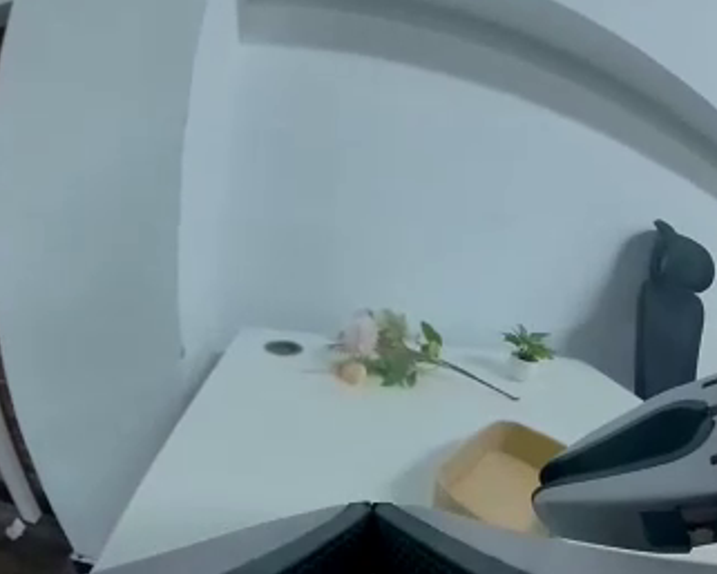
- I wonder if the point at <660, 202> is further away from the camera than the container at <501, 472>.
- yes
